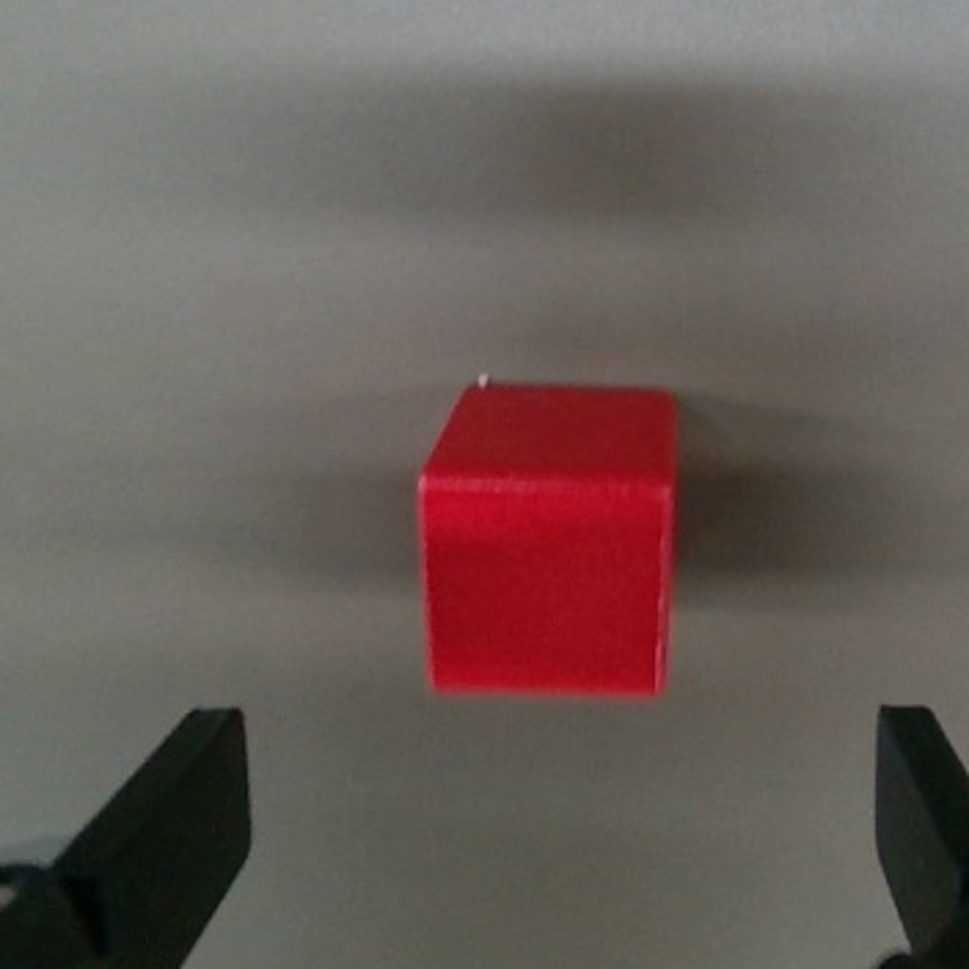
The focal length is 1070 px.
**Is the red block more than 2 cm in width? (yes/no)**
Yes.

